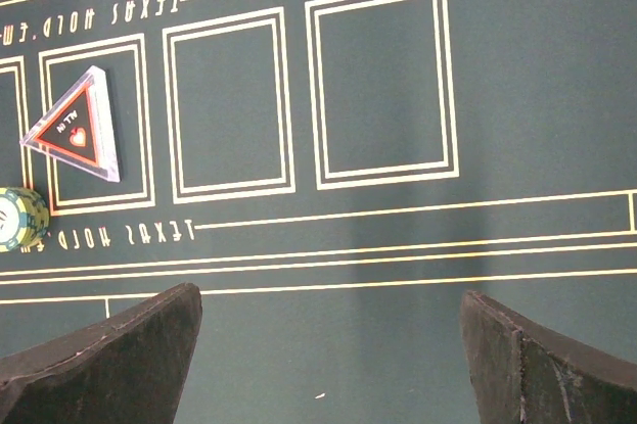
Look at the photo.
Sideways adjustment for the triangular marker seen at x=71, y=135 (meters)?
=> left by 0.166
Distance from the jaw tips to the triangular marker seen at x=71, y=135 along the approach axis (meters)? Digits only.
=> 0.143
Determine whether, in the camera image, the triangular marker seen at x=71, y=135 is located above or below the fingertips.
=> above
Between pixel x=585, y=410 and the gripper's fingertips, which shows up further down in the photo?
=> pixel x=585, y=410
